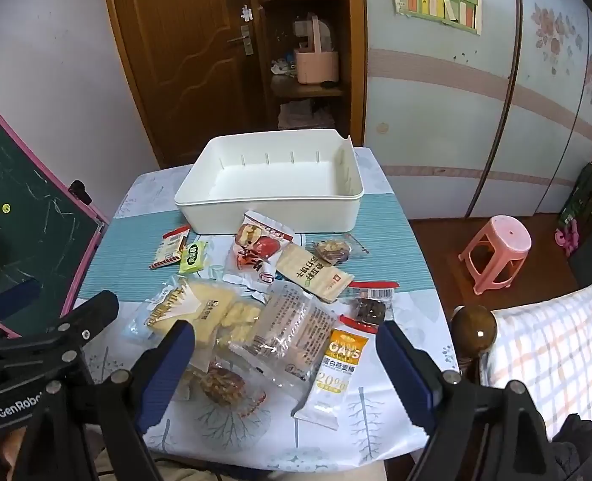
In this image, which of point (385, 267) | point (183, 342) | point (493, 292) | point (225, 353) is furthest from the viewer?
point (493, 292)

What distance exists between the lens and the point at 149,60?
3.701ft

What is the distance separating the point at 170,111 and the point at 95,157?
63.0 centimetres

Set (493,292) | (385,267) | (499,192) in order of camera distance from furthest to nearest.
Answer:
(499,192)
(493,292)
(385,267)

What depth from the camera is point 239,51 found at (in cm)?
119.0

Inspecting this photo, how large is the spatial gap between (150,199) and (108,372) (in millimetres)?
422

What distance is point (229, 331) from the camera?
31.0 centimetres

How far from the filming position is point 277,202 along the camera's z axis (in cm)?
39.1

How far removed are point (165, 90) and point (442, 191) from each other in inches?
69.29

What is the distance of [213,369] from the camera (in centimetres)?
27.8

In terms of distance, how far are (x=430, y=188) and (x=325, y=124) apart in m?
0.63

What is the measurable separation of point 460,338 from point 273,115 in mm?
1522

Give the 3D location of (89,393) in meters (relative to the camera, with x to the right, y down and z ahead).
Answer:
(-0.072, 0.053, 0.057)

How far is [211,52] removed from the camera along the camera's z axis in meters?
1.18

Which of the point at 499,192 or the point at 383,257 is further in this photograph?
the point at 499,192

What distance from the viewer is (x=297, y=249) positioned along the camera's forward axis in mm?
414

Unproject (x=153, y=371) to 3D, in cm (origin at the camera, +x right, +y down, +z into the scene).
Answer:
(-4.9, 4.5, 7.2)

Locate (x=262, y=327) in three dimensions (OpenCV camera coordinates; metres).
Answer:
(-0.037, 0.099, 0.281)

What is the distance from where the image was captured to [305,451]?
22.7 cm

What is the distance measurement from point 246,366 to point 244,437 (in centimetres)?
9.5

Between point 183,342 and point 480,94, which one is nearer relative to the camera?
point 183,342

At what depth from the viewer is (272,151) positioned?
0.58 metres

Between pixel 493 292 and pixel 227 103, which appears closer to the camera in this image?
pixel 493 292
